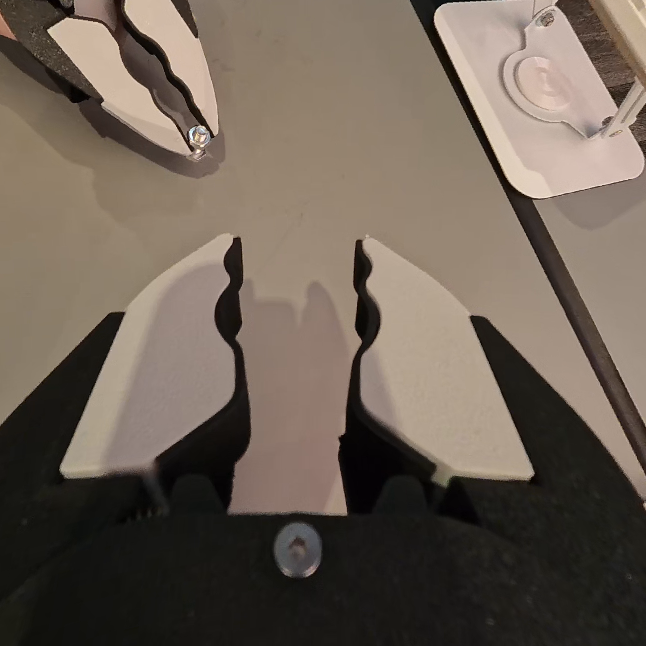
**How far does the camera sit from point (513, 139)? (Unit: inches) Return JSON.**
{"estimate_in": 14.3}

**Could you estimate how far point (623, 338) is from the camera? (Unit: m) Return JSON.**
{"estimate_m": 0.352}

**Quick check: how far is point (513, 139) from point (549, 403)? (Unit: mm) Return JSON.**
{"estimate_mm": 367}

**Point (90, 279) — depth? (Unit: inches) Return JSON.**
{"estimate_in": 10.0}

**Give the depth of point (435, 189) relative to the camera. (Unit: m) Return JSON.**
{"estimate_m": 0.335}

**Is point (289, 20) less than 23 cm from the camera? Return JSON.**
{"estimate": false}

